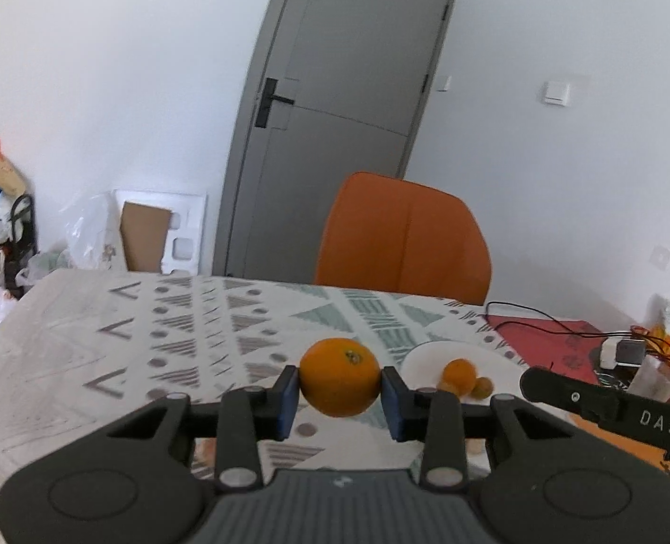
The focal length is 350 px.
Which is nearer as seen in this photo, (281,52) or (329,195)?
(281,52)

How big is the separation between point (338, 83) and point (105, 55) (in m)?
1.10

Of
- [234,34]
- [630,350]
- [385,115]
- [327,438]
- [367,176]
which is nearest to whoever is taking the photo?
[327,438]

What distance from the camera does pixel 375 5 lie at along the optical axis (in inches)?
52.61

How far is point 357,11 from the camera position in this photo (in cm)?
133.2

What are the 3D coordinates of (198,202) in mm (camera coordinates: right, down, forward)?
(-627, -324, 1526)

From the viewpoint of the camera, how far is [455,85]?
141.4cm

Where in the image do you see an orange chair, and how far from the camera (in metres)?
(404, 239), 0.850 metres

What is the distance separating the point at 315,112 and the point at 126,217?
99.1cm

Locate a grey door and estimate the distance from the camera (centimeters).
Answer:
[340,116], 156.1 centimeters

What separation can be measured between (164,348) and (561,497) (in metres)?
0.35

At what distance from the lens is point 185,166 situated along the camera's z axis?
1.45m

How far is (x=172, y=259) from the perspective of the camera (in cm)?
157.9

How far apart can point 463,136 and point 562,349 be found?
107.8 centimetres

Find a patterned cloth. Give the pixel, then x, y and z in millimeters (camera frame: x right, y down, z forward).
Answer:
(108, 334), at (-239, 62, 313)

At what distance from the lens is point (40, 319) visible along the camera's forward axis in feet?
0.96

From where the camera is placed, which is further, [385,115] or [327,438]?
[385,115]

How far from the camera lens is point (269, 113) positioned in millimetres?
1460

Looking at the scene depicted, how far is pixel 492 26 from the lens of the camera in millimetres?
1152

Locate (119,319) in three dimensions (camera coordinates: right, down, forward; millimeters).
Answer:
(-241, 49, 340)
